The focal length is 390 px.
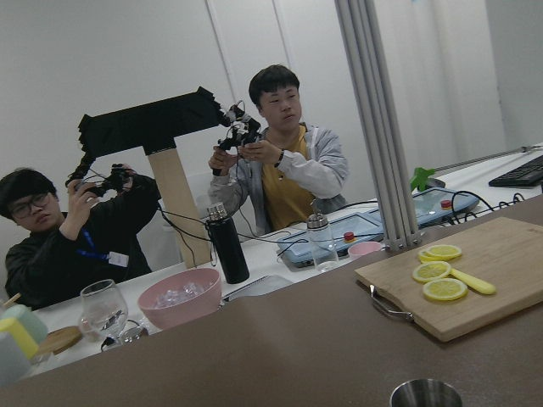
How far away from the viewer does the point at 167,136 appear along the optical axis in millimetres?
1230

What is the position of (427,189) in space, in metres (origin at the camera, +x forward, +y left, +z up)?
(1.420, -0.558, 0.058)

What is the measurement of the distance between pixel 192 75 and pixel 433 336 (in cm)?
228.9

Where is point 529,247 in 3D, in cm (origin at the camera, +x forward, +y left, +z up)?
(63.4, -41.4, -6.7)

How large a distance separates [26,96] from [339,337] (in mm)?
2368

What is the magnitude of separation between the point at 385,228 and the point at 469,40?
2.064m

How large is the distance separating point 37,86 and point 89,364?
2091 mm

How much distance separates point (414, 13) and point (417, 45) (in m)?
0.191

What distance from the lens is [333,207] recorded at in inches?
62.41

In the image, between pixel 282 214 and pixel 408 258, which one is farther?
pixel 282 214

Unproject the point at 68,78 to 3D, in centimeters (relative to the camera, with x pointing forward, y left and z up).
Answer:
(226.5, 117.2, 73.3)

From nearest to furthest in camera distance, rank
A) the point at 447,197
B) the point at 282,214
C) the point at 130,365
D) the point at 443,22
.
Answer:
the point at 130,365 < the point at 447,197 < the point at 282,214 < the point at 443,22

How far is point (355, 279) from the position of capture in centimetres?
71.3

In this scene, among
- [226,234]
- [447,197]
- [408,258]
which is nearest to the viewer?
[408,258]

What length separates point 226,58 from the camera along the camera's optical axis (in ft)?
8.142

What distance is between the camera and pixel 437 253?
0.671m

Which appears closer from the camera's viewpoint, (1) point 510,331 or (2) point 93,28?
(1) point 510,331

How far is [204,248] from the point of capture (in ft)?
4.293

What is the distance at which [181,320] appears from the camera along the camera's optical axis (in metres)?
0.837

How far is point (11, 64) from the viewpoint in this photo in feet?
7.118

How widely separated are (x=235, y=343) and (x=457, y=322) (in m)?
0.319

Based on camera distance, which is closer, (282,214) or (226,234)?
(226,234)

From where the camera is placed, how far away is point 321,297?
681 millimetres
